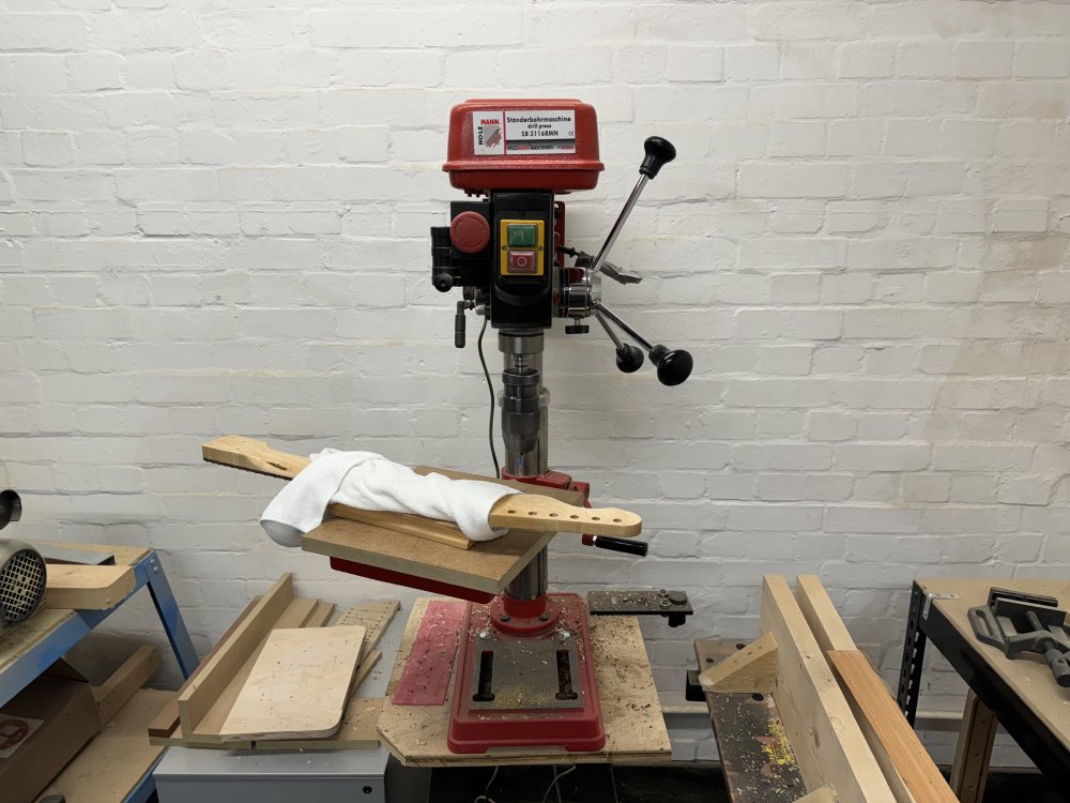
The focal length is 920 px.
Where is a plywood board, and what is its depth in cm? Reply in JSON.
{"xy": [614, 694], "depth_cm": 138.4}
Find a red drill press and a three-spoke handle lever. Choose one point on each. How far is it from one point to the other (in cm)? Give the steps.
Red drill press: at (524, 303), depth ≈ 129.1 cm
Three-spoke handle lever: at (645, 176), depth ≈ 136.5 cm
Difference across the image ≈ 26.6 cm
Depth difference = 136.5 - 129.1 = 7.4 cm
Distance = √(difference across the image² + depth difference²) = √(26.6² + 7.4²) = 27.6 cm
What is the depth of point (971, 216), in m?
1.652
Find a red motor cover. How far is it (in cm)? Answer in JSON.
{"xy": [523, 146], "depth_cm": 126.6}
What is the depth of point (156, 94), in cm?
165.9
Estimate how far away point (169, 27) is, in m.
1.627
